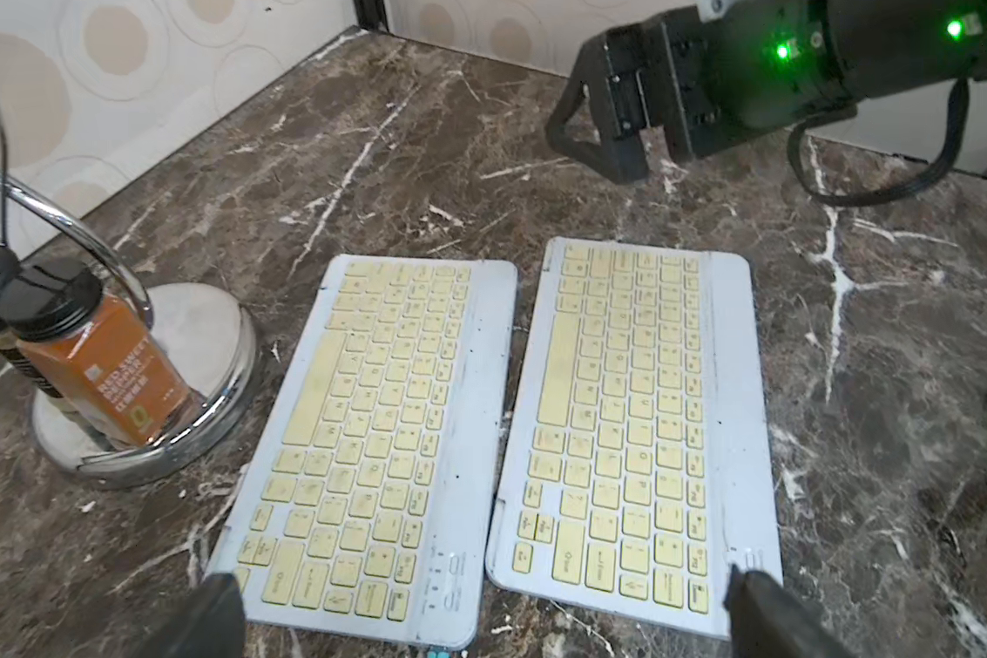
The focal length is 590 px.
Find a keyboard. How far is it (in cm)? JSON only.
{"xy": [348, 550], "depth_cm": 32.0}
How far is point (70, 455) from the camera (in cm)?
35.7
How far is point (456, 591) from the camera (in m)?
0.301
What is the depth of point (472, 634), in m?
0.290
